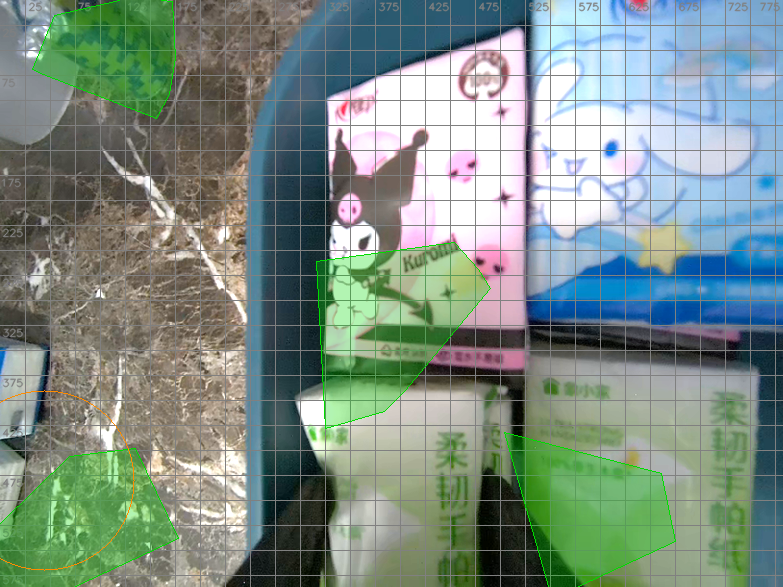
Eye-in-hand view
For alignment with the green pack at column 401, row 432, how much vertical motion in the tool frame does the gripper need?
Up 3.0 cm.
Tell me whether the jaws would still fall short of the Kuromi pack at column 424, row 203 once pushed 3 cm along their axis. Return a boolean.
False
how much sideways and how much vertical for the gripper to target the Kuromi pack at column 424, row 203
Right 0.6 cm, up 7.2 cm.
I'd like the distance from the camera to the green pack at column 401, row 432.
7.4 cm.
